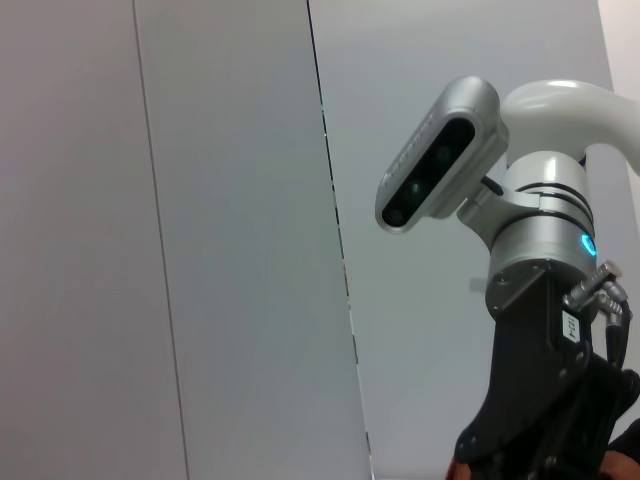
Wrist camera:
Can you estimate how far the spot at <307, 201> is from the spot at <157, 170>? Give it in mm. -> Looks like 319 mm.
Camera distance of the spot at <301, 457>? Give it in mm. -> That's 848 mm.
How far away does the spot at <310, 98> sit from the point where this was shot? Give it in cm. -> Maybe 98.9 cm.
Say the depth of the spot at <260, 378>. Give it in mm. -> 786 mm.
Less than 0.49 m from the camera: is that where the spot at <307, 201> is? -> No.
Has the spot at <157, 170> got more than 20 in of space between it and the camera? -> Yes.
